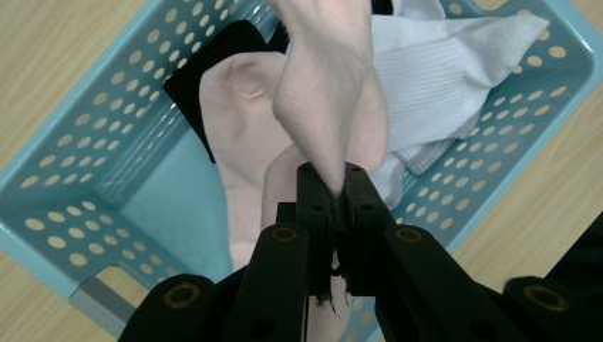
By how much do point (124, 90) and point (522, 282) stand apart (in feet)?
0.669

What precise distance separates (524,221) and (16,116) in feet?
1.376

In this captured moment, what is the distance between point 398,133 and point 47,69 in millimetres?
267

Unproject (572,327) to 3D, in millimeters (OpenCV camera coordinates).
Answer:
(44, 25, 50)

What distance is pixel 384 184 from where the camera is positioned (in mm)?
237

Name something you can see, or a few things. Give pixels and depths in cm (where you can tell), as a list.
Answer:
- light blue perforated basket (86, 150): 19.2 cm
- pink sock (327, 91)

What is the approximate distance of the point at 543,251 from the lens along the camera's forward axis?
270mm

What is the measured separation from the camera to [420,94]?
0.708 ft

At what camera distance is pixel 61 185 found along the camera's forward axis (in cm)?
19.7

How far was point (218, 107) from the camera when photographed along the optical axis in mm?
200

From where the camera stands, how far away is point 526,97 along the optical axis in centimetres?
20.9

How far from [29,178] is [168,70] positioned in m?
0.101

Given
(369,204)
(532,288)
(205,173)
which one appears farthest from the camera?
(205,173)

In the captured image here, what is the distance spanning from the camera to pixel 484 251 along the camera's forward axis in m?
0.266

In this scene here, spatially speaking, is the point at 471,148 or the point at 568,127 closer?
the point at 471,148

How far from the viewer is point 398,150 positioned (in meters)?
0.235

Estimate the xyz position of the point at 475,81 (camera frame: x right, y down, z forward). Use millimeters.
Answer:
(118, -60, 208)

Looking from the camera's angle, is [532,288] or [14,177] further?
[14,177]
